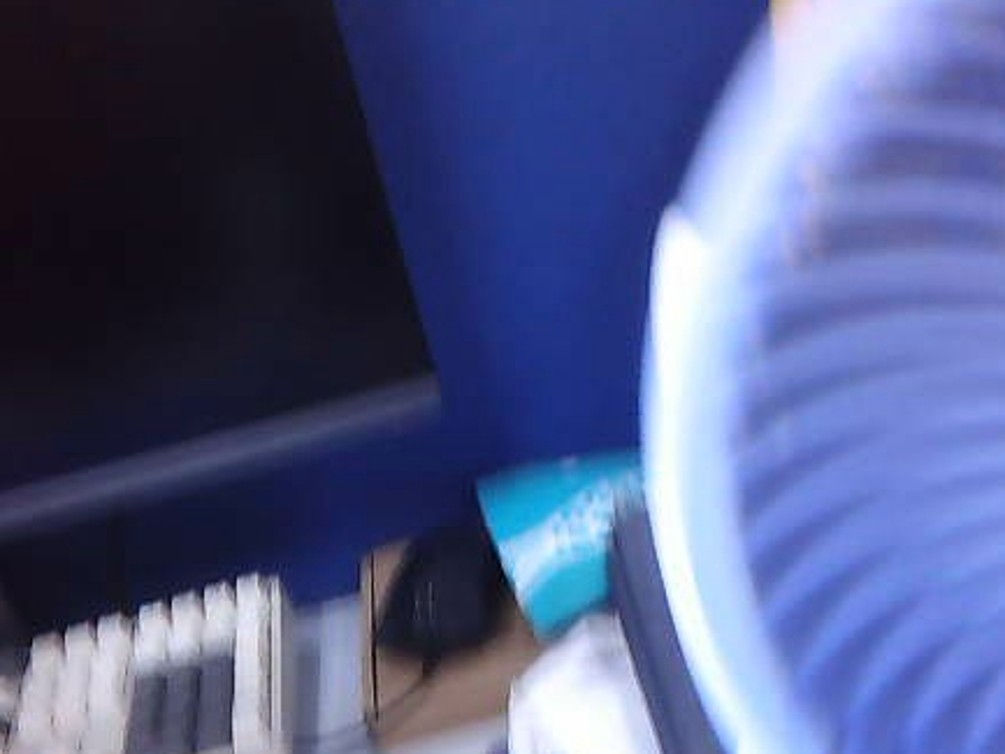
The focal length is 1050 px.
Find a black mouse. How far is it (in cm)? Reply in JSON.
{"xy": [432, 595], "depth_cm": 60.1}
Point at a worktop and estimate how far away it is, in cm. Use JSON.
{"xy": [335, 690], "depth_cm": 60.1}
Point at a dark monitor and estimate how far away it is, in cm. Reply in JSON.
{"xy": [68, 191], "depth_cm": 42.7}
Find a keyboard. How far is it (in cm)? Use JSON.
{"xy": [68, 725], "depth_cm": 58.5}
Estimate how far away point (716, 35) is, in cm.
55.6
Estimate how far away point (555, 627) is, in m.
0.574
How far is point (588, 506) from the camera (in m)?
0.612
